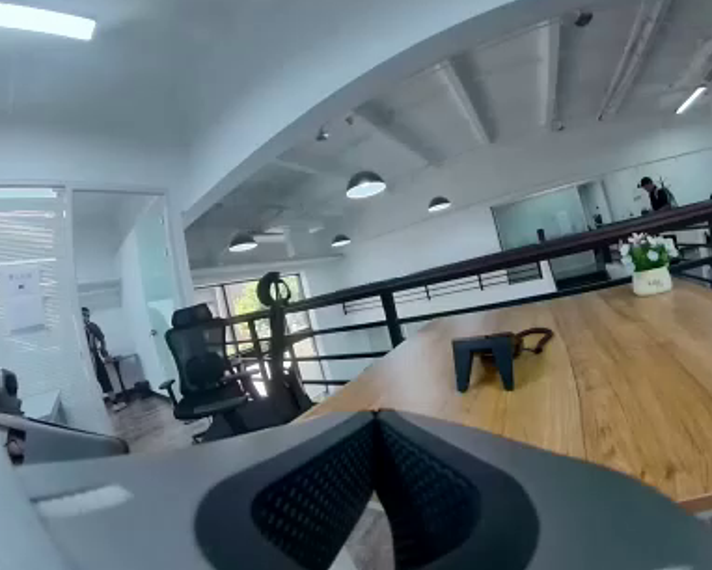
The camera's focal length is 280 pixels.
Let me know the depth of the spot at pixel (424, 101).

401.3 centimetres

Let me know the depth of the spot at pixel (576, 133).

452.6 centimetres

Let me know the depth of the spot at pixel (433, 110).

430.4 centimetres

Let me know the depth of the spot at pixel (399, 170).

608.4 centimetres

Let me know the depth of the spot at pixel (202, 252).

524.5 centimetres

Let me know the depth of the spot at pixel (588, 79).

306.9 centimetres

